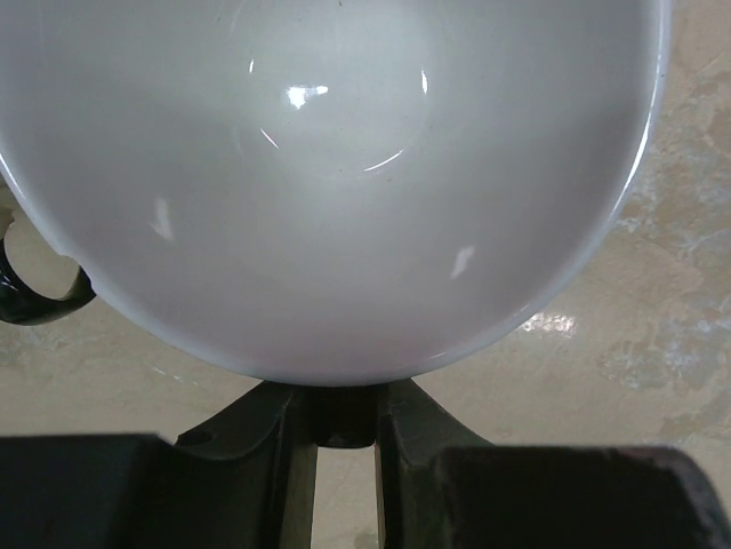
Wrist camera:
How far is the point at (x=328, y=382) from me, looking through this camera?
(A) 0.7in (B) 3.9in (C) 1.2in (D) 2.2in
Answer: (B)
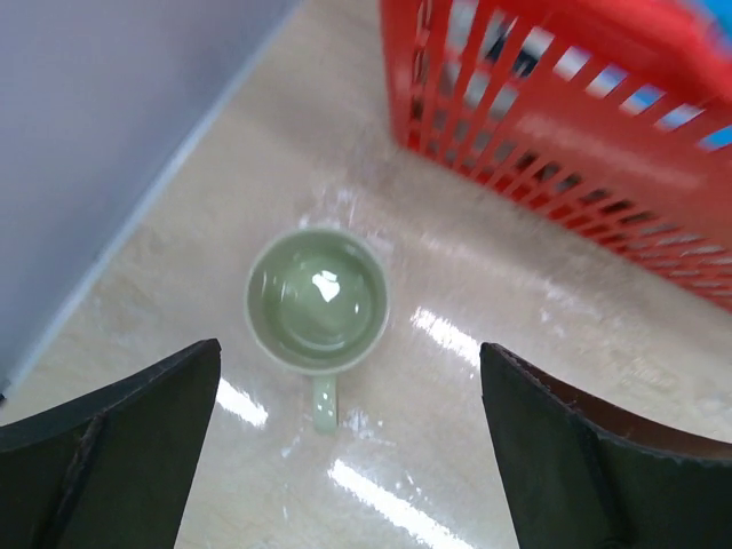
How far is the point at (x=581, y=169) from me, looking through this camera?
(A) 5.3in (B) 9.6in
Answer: (B)
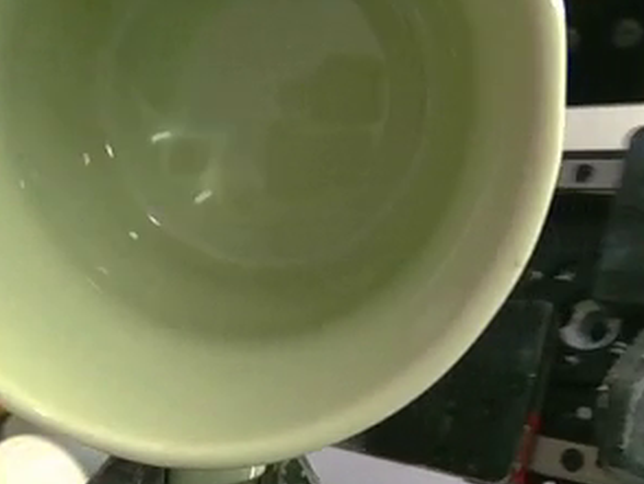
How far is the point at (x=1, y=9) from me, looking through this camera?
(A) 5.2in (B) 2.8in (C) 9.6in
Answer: (A)
